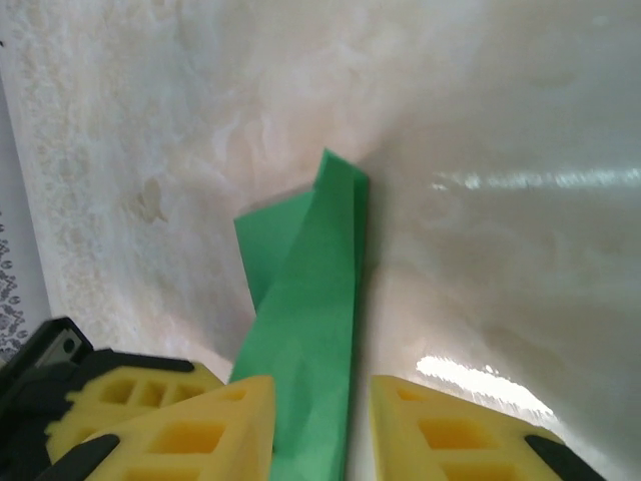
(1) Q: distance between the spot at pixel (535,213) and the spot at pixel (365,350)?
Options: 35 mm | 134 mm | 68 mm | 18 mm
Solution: 68 mm
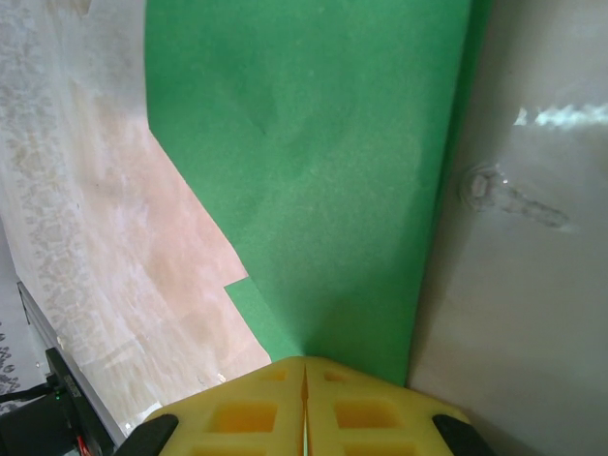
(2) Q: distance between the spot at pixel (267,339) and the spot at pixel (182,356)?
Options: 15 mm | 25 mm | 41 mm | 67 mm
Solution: 67 mm
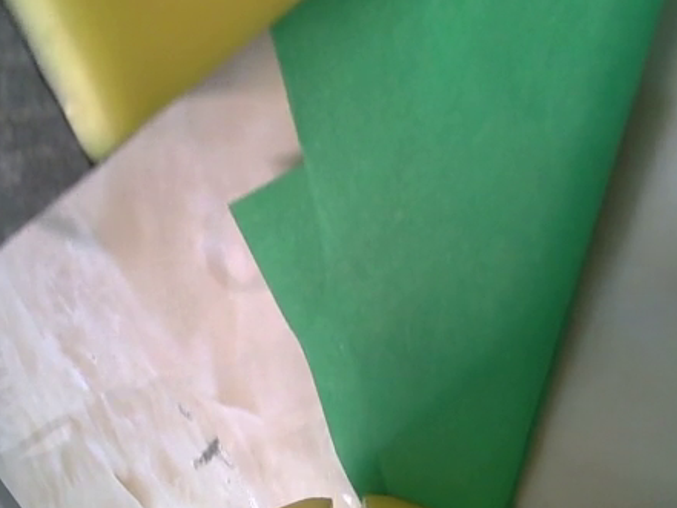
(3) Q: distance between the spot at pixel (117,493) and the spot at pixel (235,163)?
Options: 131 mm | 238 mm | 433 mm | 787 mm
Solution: 131 mm
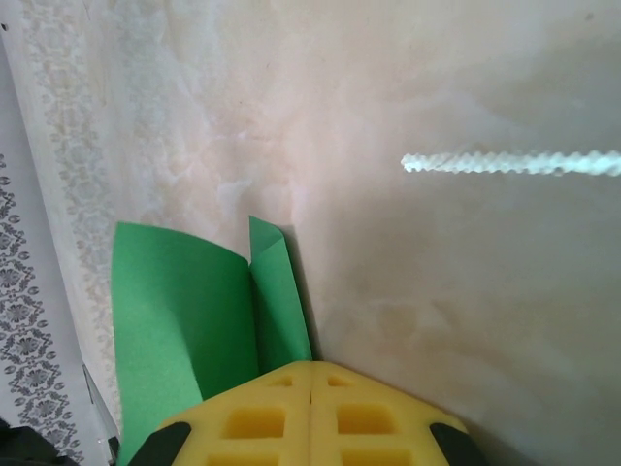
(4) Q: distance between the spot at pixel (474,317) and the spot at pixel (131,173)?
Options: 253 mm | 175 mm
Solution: 175 mm
